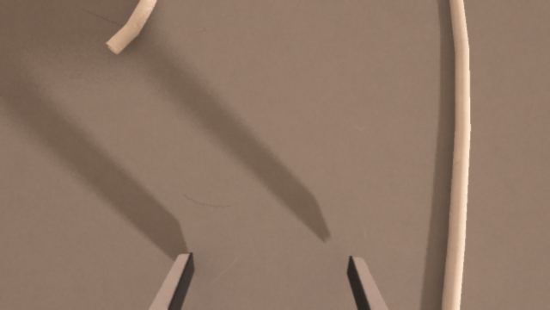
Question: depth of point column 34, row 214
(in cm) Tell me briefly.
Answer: The distance from the camera to point column 34, row 214 is 10.1 cm.

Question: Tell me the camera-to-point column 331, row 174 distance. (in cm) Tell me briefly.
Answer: The depth of point column 331, row 174 is 11.6 cm.

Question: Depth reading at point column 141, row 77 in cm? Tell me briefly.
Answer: From the viewpoint of this photo, point column 141, row 77 is 11.8 cm away.

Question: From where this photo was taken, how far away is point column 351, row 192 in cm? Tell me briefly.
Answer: The distance between the lens and point column 351, row 192 is 11.5 cm.

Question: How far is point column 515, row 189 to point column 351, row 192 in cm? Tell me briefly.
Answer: Between point column 515, row 189 and point column 351, row 192, the distance is 7.5 cm.

